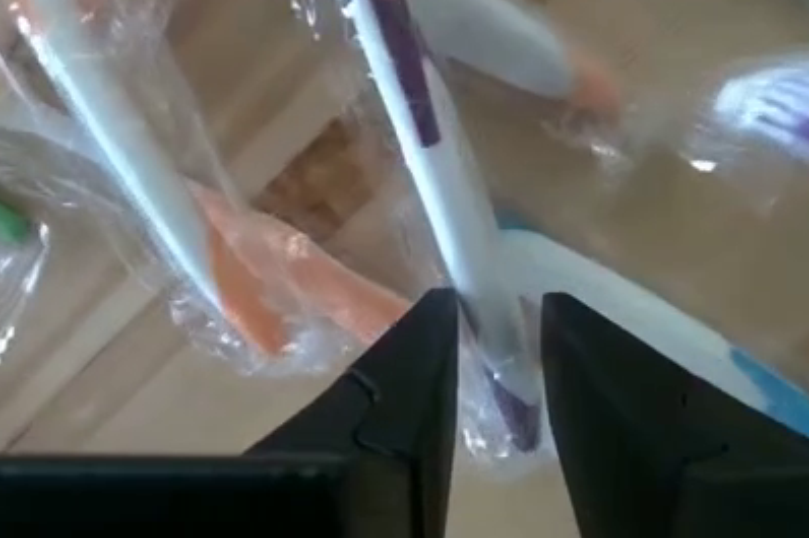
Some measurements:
**Question:** From where this photo was taken, how far away is the toothbrush located at (490, 33)? [inches] Format: JSON
**Answer:** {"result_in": 4.5}

**Question:** What planar nudge makes the fingers point straight at the toothbrush located at (490, 33)? [inches] Format: JSON Count right and up as positive.
**Answer:** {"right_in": 0.0, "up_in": 1.8}

